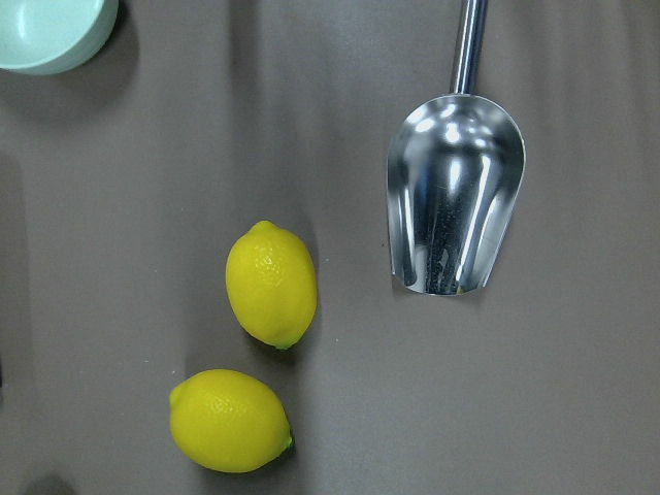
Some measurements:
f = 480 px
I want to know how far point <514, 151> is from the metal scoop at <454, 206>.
5.6 centimetres.
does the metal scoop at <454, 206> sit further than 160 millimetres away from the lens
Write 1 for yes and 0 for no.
1
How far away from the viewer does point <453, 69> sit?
34.5 centimetres.
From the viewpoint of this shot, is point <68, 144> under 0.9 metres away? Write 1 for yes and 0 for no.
1
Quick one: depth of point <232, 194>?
39.0 centimetres.
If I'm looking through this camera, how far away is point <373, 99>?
38.6 centimetres.
